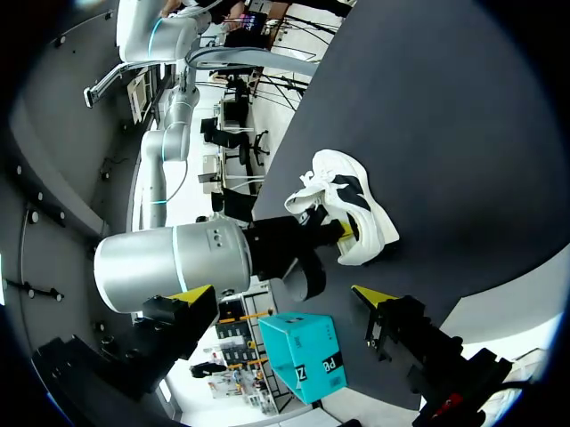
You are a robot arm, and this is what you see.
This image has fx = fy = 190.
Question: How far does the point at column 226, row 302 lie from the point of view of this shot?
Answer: 252.1 cm

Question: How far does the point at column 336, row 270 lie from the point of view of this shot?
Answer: 49.3 cm

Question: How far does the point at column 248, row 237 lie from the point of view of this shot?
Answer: 22.3 cm

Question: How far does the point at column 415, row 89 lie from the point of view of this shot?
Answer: 20.8 cm

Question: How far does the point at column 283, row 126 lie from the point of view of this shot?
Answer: 248.9 cm

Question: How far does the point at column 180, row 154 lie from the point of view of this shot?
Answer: 54.9 cm

